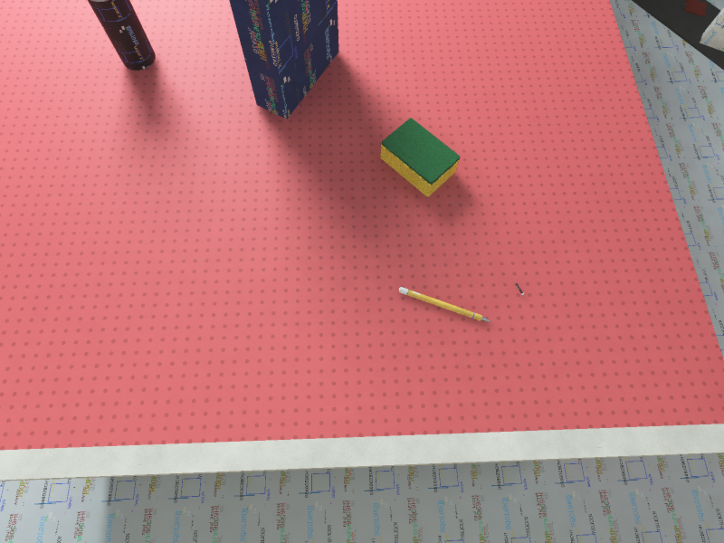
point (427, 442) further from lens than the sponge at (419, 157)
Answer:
no
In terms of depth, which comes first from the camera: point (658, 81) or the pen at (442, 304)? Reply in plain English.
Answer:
It looks like the pen at (442, 304) is nearer.
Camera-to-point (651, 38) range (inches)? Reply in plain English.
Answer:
74.1 in from the camera.
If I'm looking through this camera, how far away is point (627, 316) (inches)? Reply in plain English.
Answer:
It's about 25.6 in away.
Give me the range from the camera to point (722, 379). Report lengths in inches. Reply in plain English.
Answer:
I'd say 24.4 in.
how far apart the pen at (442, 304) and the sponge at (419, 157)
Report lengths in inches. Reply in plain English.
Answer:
8.4 in or so.
